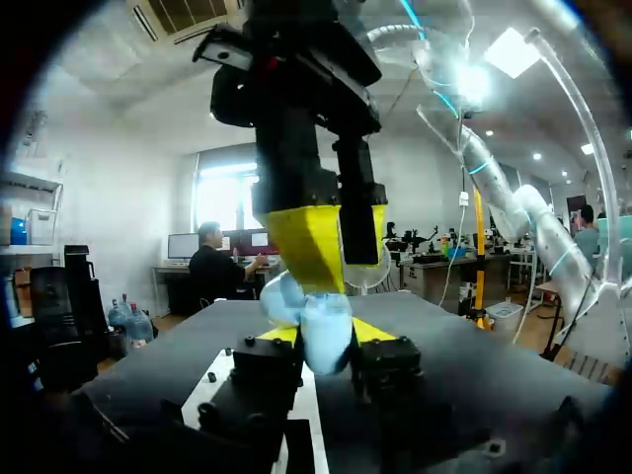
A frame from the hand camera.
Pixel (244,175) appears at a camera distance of 283.4 centimetres.
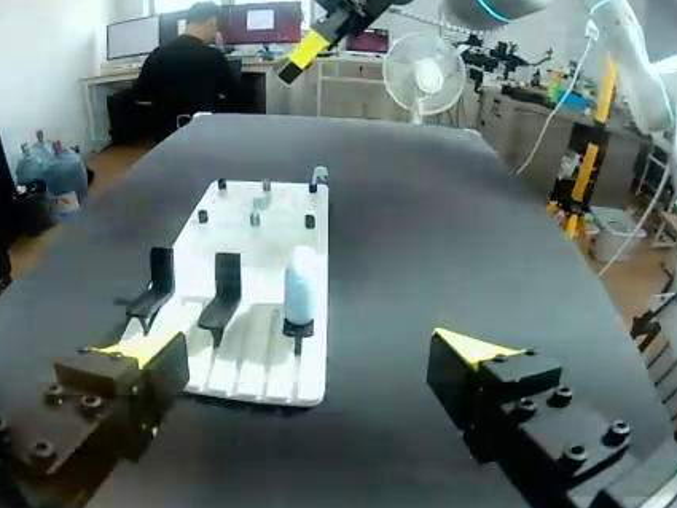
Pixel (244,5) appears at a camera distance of 186.4 centimetres.
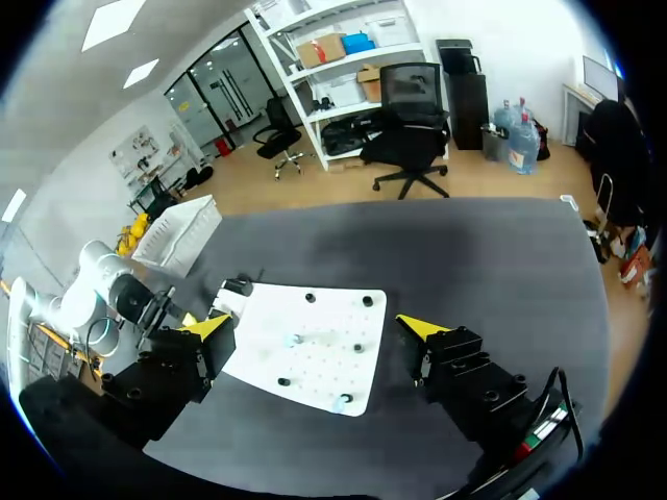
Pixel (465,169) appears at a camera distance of 140.3 centimetres.
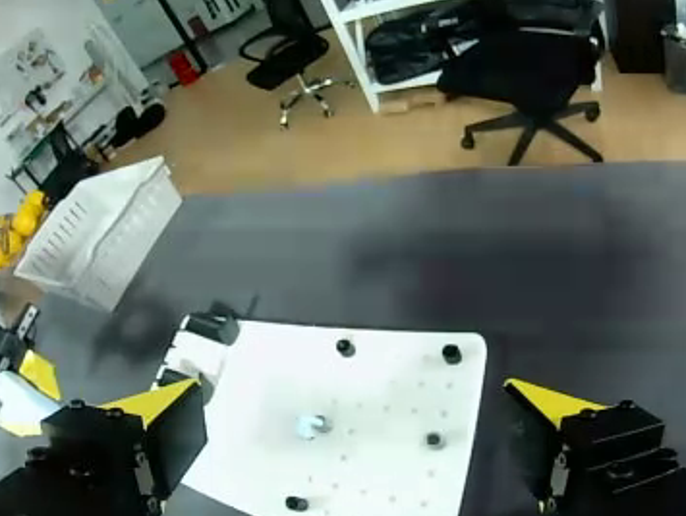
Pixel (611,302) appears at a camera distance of 24.0 centimetres.
